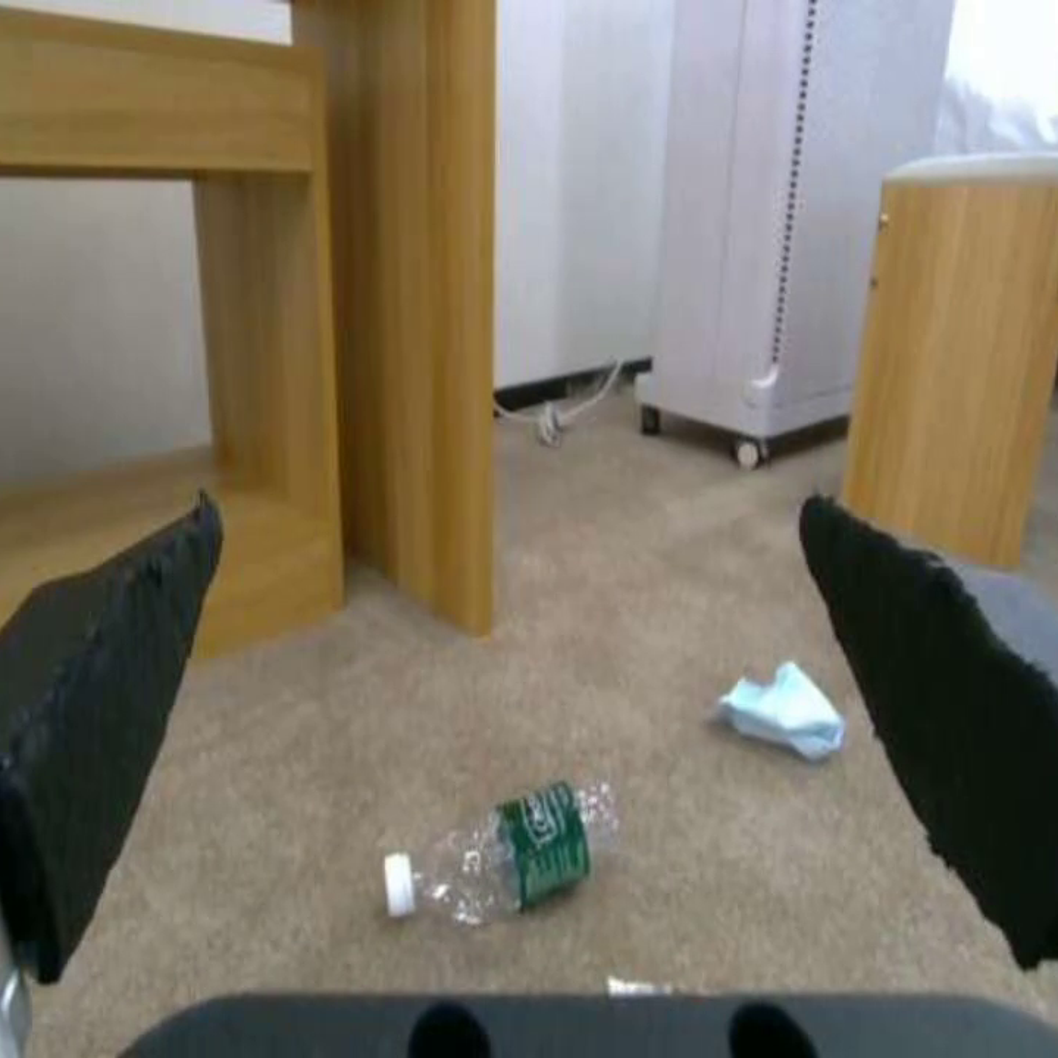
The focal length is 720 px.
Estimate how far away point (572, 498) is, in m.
1.023
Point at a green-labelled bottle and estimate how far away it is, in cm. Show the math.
Pixel: (507, 860)
Opposite edges: (387, 913), (615, 811)
Size in pixels = √((615 − 387)² + (913 − 811)²) = 250 px
Physical size ≈ 15.2 cm
Depth = focal length × physical size / size in pixels = 720 × 15.2 / 250 = 43.8 cm
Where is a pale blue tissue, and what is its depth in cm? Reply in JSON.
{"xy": [788, 710], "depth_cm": 54.1}
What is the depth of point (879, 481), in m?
0.918
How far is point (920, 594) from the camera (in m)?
0.094
